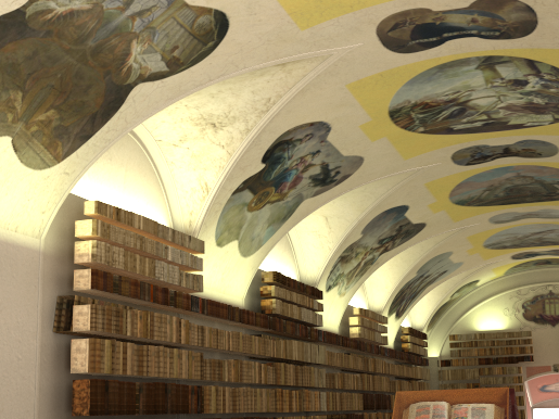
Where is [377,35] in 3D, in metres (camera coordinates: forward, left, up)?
(14.69, -1.50, 2.68)

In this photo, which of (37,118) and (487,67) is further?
(487,67)

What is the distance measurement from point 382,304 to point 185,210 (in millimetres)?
15774

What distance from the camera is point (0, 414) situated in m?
12.0

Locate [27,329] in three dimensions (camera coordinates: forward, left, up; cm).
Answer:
(1272, 328, -156)

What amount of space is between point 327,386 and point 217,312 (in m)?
7.49

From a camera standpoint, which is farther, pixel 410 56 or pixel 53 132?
pixel 410 56

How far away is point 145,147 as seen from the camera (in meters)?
16.8

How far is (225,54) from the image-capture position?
45.1 ft

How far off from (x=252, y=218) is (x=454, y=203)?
889 cm

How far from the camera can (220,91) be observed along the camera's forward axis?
15.6 m

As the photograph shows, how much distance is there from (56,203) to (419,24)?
596cm

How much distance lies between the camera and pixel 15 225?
12.6m

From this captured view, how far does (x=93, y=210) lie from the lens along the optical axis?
13.6 meters

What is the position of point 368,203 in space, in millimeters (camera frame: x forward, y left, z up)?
(23477, -2180, 147)

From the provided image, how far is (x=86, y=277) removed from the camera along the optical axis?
13434mm

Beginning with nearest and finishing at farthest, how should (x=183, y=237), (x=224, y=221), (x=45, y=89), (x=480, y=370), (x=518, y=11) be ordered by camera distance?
1. (x=45, y=89)
2. (x=518, y=11)
3. (x=183, y=237)
4. (x=224, y=221)
5. (x=480, y=370)

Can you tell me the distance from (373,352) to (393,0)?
692 inches

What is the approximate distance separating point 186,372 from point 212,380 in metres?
1.22

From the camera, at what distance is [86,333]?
45.2 feet

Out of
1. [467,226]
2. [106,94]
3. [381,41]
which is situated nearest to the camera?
[106,94]

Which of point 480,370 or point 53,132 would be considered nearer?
point 53,132

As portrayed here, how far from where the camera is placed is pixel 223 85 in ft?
50.3
